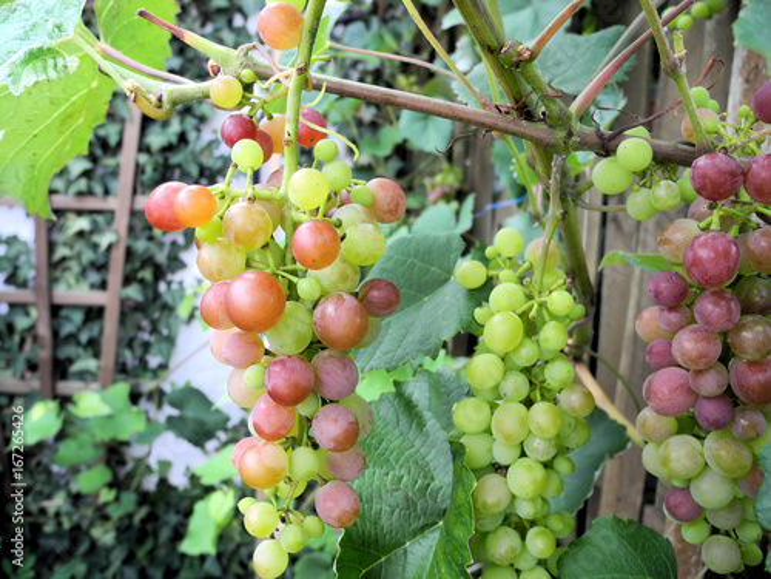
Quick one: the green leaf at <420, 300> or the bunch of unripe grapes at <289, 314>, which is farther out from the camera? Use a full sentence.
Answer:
When the bunch of unripe grapes at <289, 314> and the green leaf at <420, 300> are compared by camera distance, the farther is the green leaf.
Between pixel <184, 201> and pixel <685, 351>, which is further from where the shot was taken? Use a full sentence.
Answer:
Of pixel <685, 351> and pixel <184, 201>, the one farther from the camera is pixel <685, 351>.
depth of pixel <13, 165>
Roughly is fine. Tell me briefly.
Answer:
The depth at pixel <13, 165> is 14 in.
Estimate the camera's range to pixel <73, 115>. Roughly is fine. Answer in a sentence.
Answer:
The distance between the camera and pixel <73, 115> comes out to 14 in.
